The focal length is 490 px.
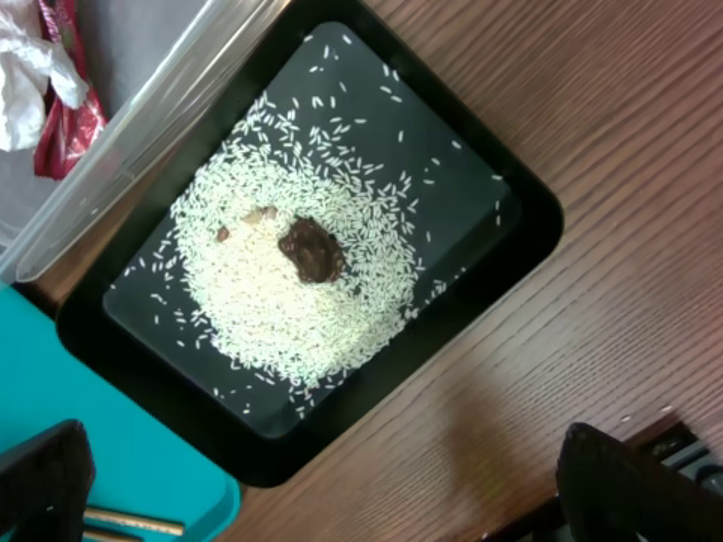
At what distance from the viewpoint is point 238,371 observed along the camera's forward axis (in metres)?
0.35

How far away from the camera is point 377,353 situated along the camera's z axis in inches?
13.35

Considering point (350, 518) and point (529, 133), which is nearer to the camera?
point (529, 133)

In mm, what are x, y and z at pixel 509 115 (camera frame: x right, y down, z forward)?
(85, -90, 288)

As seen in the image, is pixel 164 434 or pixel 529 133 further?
pixel 164 434

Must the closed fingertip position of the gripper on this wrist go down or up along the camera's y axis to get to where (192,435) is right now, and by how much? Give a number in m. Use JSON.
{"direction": "down", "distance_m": 0.080}

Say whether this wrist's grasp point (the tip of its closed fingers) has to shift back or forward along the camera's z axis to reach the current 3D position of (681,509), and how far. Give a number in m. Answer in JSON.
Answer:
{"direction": "back", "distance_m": 0.027}

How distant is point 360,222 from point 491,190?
0.08 metres

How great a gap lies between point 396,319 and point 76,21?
25.4 cm

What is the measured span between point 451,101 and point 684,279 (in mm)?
190

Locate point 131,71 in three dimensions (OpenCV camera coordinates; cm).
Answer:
(-13.6, -11.8, 27.8)

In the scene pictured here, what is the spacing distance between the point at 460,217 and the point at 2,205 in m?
0.30

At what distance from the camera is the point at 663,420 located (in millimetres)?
358

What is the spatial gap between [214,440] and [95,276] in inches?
5.56

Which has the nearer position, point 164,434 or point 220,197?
point 220,197

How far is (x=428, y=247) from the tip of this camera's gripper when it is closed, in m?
0.23

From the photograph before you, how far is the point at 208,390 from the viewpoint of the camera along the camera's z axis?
353mm

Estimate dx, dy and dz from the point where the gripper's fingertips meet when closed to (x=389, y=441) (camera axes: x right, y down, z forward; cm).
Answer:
(2.8, 9.3, 27.3)

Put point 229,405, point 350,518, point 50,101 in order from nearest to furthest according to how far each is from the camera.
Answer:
point 50,101 → point 229,405 → point 350,518

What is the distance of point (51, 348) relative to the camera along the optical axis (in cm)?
34.3

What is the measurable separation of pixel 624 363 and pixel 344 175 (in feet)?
0.75

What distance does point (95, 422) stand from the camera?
1.197ft

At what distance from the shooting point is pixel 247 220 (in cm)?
30.8

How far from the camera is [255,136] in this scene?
0.954 feet

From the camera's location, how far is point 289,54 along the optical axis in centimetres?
27.5

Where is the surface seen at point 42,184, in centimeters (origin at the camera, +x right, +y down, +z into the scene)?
(-20.7, -5.6, 30.0)

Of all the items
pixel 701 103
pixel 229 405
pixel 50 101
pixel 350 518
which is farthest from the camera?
pixel 350 518
